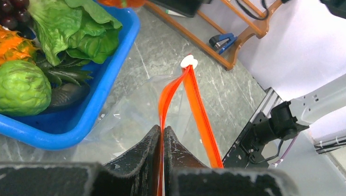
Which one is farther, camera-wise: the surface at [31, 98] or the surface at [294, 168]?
The surface at [294, 168]
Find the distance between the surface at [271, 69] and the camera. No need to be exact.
32 inches
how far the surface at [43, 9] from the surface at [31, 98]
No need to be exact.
6 inches
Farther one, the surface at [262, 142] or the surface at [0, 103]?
The surface at [262, 142]
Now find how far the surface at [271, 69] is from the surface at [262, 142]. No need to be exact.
13 inches
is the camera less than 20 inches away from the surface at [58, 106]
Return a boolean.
True
